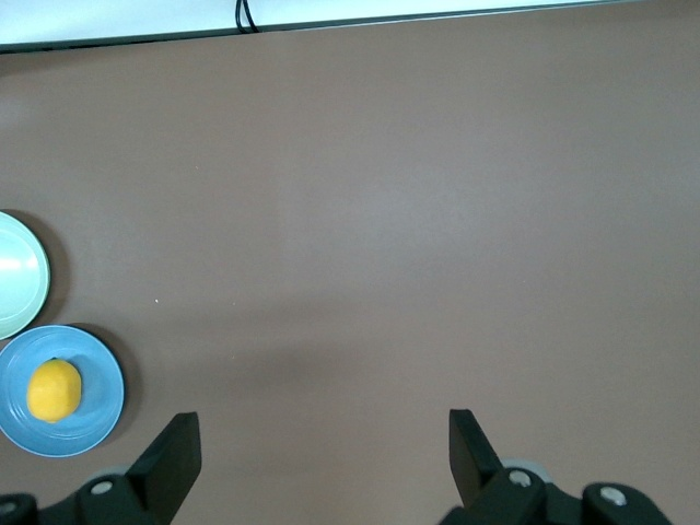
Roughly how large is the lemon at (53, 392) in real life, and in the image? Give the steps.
Actual size ≈ 8.7 cm
Endpoints: (51, 422), (56, 359)
Apparent size = sqrt((56 - 51)^2 + (422 - 359)^2) = 63 px
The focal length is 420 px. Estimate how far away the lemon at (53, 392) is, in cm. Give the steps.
Depth = focal length * actual size / apparent size = 420 * 8.7 / 63 = 58.0 cm
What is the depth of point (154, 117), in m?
0.630
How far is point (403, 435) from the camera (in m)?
0.651
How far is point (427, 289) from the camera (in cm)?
64.2
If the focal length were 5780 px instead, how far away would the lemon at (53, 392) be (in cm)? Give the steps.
Depth = focal length * actual size / apparent size = 5780 * 8.7 / 63 = 798.2 cm
